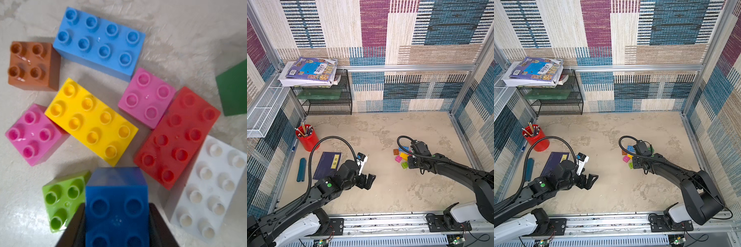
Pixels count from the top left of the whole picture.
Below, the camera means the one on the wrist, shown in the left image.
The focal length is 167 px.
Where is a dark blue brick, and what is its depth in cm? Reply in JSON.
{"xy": [116, 220], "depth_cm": 8.4}
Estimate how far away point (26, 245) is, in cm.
14.1
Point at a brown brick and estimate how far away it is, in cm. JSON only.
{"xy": [33, 65], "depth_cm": 12.9}
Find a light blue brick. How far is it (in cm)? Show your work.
Position in the image: (99, 43)
Opposite edges: (59, 29), (138, 58)
Size in the image = √((138 − 59)² + (58 − 29)²) = 84 px
True size ≈ 6.2 cm
Depth = focal length × true size ÷ size in the image = 167 × 6.2 ÷ 84 = 12.3 cm
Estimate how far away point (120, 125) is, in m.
0.12
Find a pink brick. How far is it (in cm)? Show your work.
Position in the image: (33, 133)
Opposite edges: (17, 150), (52, 121)
Size in the image = √((52 − 17)² + (150 − 121)²) = 45 px
True size ≈ 3.3 cm
Depth = focal length × true size ÷ size in the image = 167 × 3.3 ÷ 45 = 12.2 cm
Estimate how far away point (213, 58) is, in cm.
14.1
